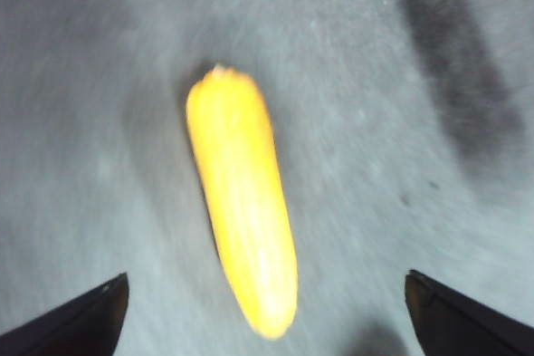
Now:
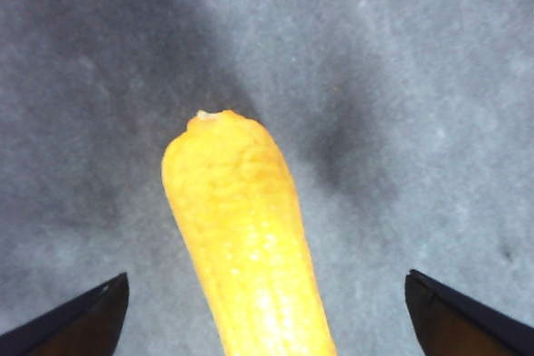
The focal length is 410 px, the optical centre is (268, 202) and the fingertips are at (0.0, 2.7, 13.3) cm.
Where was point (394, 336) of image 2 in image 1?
[330, 252]
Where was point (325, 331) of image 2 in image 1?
[289, 234]
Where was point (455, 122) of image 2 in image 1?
[370, 108]
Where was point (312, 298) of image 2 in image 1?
[282, 211]
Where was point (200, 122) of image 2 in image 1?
[215, 74]
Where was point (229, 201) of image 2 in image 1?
[233, 129]
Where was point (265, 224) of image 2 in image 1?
[255, 150]
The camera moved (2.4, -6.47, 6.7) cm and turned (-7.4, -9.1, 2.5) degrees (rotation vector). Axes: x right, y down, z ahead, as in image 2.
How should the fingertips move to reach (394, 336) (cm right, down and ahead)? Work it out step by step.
Same point in image 1: (330, 252)
Lens distortion: small
With the camera's turn undone = (330, 252) rotated by (7.4, 9.1, -2.5) degrees = (399, 195)
Parallax in y = 195 − 336 = -141 px
Pixels from centre = 195 − 202 = -7 px
Depth = (focal length × move down − pixels from centre × move ahead) ÷ parallax = (410 × (-6.47) − (-7) × 6.7) ÷ (-141) = (-2652.7 − (-46.9)) ÷ (-141) = -2605.8 ÷ (-141) = 18.5 cm
Right of the camera = (x − centre x) × depth ÷ focal length = (394 − 268) × 18.5 ÷ 410 = 5.7 cm
Down from the camera = (y − centre y) × depth ÷ focal length = (336 − 202) × 18.5 ÷ 410 = 6.0 cm
Offset = (right, down, depth) − fingertips = (5.7, 6.0, 18.5) − (0.0, 2.7, 13.3) = (5.7, 3.3, 5.2) cm
Between the fingers? no
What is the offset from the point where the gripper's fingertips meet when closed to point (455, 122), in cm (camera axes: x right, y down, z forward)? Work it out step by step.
Same point in image 1: (370, 108)
Lens distortion: small
With the camera's turn undone = (370, 108) rotated by (7.4, 9.1, -2.5) degrees = (443, 37)
Parallax in y = 37 − 122 = -85 px
Pixels from centre = 37 − 202 = -165 px
Depth = (focal length × move down − pixels from centre × move ahead) ÷ parallax = (410 × (-6.47) − (-165) × 6.7) ÷ (-85) = (-2652.7 − (-1105.5)) ÷ (-85) = -1547.2 ÷ (-85) = 18.2 cm
Right of the camera = (x − centre x) × depth ÷ focal length = (455 − 268) × 18.2 ÷ 410 = 8.3 cm
Down from the camera = (y − centre y) × depth ÷ focal length = (122 − 202) × 18.2 ÷ 410 = -3.6 cm
Offset = (right, down, depth) − fingertips = (8.3, -3.6, 18.2) − (0.0, 2.7, 13.3) = (8.3, -6.3, 4.9) cm
Between the fingers? no
